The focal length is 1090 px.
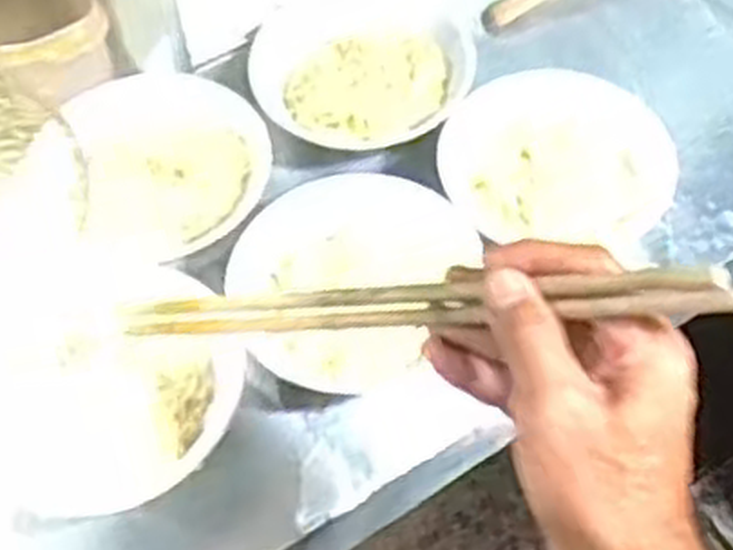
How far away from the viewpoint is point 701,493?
1.17 m

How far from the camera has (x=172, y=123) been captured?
2.485ft

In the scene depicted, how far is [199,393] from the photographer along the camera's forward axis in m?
0.67

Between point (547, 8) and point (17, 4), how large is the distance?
1.386 feet

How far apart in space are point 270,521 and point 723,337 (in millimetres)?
732

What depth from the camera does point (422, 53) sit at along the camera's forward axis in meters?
0.81

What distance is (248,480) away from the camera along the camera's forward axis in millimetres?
681

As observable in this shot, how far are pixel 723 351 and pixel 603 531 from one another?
882mm

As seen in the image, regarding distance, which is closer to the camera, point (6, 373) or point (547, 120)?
point (6, 373)

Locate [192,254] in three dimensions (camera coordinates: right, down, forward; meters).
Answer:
(-0.115, -0.014, 0.747)

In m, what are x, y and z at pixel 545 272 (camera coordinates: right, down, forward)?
(0.074, -0.001, 0.447)

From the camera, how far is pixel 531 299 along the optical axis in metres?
0.44

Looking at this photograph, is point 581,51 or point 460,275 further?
point 581,51

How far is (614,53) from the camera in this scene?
0.86 m

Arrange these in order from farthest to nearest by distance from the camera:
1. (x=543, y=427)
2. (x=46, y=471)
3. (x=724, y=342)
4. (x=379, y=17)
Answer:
(x=724, y=342)
(x=379, y=17)
(x=46, y=471)
(x=543, y=427)

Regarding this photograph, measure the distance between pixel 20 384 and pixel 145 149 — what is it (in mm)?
172

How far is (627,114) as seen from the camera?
0.77 m

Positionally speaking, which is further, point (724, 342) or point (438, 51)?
point (724, 342)

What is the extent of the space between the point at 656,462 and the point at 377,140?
425mm

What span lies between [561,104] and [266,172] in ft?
0.70

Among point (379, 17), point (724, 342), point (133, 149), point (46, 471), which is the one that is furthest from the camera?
point (724, 342)

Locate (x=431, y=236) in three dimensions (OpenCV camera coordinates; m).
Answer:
(0.043, -0.025, 0.712)

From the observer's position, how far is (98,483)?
2.217 ft
